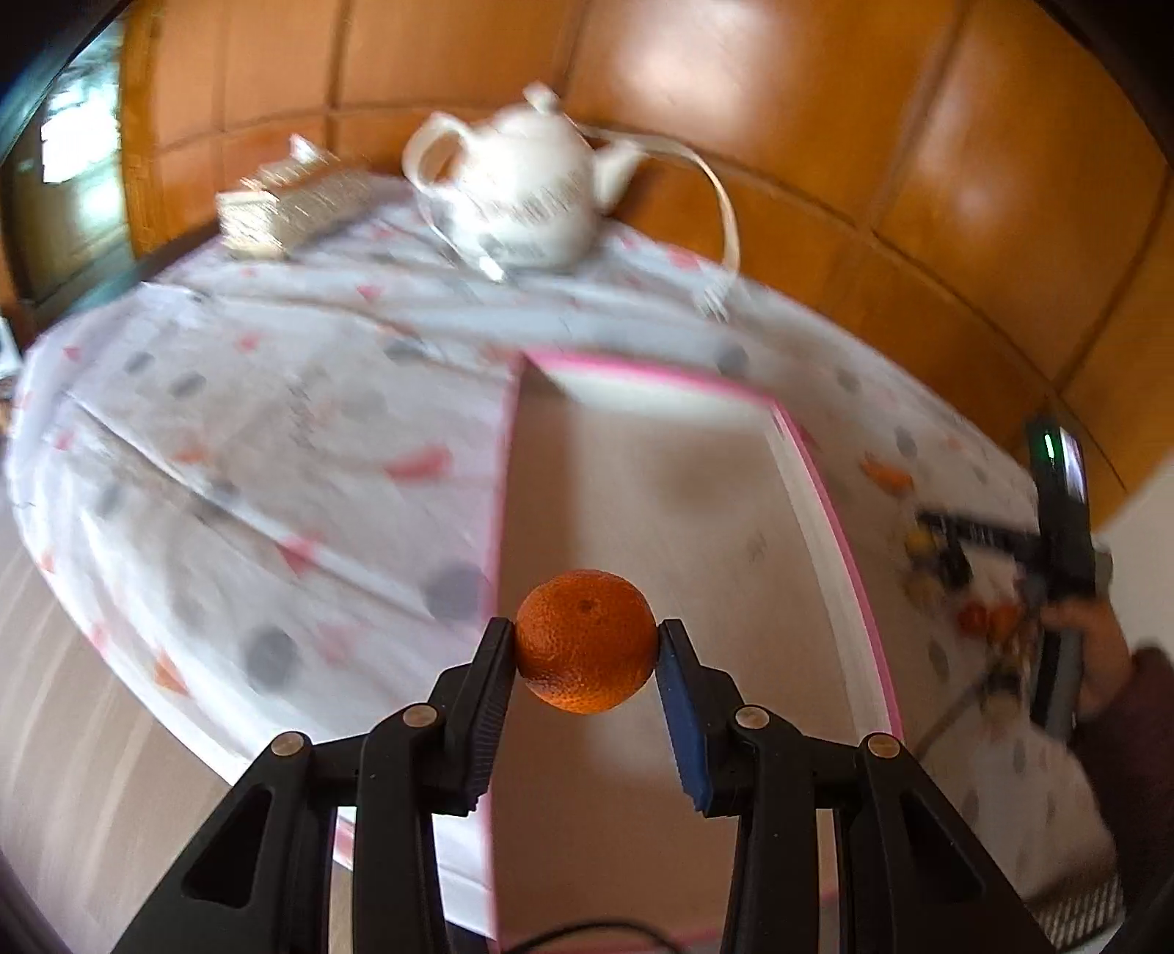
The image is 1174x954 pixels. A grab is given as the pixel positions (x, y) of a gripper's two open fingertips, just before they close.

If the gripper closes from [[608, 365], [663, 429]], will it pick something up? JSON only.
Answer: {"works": true}

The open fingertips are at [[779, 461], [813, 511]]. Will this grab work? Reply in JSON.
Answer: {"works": false, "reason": "too_narrow"}

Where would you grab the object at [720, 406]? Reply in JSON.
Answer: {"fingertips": [[484, 454], [526, 460]]}

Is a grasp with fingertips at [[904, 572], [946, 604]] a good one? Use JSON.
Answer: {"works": true}

